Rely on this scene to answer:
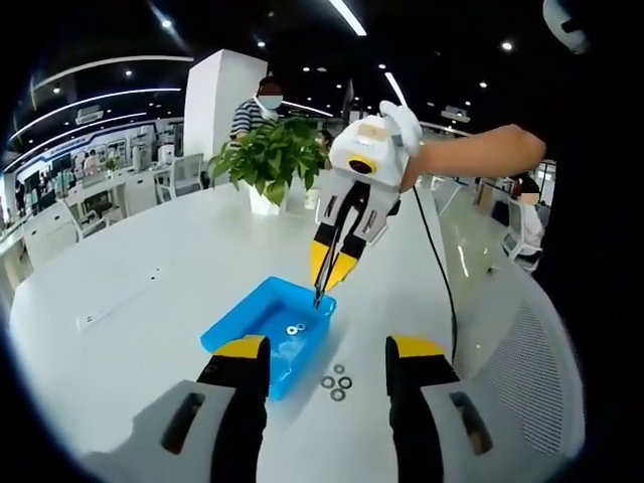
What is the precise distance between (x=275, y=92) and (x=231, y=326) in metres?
1.53

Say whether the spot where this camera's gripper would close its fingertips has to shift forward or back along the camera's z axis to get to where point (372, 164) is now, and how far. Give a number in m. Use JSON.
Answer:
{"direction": "forward", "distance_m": 0.057}

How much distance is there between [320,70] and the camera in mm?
3268

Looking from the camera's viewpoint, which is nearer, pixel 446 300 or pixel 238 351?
pixel 238 351

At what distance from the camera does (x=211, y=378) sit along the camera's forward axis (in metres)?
0.06

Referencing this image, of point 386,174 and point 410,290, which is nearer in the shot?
point 386,174

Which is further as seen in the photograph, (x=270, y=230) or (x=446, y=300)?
(x=270, y=230)

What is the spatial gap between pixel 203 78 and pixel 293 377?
12.359 ft

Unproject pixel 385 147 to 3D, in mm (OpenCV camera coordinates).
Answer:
(50, -79, 160)

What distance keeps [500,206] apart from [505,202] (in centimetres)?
16.7

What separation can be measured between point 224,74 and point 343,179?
337.1cm

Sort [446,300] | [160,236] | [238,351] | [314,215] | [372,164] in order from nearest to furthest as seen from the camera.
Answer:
[238,351], [372,164], [446,300], [160,236], [314,215]

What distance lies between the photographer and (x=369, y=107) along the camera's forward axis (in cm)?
436.0

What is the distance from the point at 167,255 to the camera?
0.45 m

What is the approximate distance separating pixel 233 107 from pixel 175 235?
9.788 ft

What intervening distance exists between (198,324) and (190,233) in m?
0.38

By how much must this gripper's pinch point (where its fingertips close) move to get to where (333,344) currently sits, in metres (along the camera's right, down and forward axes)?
(0.008, 0.094, 0.175)

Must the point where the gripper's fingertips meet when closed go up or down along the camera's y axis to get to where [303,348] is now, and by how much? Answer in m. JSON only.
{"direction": "down", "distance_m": 0.068}

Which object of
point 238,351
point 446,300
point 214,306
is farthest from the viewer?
point 446,300

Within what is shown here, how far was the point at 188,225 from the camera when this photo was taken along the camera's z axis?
24.02 inches

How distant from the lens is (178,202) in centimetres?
82.7

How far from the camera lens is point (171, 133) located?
375.7 centimetres

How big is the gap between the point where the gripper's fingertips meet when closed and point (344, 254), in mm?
118

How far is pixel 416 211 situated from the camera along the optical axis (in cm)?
93.4

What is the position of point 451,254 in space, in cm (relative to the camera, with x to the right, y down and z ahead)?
(150.6, 14.2, 223.7)

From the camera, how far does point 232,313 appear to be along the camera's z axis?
264mm

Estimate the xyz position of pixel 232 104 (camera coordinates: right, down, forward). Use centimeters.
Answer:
(-140.0, -208.1, 248.6)
